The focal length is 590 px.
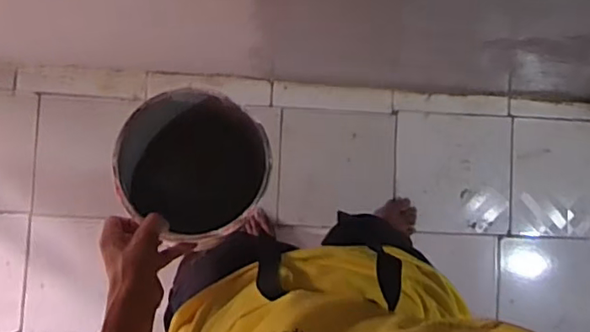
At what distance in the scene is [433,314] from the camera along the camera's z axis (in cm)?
57.0

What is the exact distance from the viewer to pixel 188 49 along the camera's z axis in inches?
59.38

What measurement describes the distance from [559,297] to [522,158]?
0.402 m

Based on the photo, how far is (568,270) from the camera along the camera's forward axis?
1.642 meters

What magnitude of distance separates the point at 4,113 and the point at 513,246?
1.370 meters

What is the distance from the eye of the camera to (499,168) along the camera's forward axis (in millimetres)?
1611

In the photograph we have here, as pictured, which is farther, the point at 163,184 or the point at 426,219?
the point at 426,219

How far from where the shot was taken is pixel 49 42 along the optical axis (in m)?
1.456

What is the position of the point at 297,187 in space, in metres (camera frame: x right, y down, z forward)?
(0.006, 0.057, 1.566)

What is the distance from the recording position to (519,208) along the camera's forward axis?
1.611 metres

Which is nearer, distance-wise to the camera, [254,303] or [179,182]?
[254,303]

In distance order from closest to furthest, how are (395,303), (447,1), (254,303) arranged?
(395,303) < (254,303) < (447,1)

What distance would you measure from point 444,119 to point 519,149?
0.757ft

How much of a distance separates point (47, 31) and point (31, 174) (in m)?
0.359

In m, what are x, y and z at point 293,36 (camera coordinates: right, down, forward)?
(-0.003, -0.331, 1.522)

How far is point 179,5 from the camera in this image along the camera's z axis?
1.434 metres

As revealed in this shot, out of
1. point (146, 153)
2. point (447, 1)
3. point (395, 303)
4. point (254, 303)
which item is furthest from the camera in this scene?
point (447, 1)

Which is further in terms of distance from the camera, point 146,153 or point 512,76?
point 512,76

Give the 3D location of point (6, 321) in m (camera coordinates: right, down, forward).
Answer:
(-0.722, 0.389, 1.485)

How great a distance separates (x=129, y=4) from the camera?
1419 mm

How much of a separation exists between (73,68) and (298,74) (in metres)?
0.576

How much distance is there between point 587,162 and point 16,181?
4.947 ft

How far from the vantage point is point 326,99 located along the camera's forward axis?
1573 mm
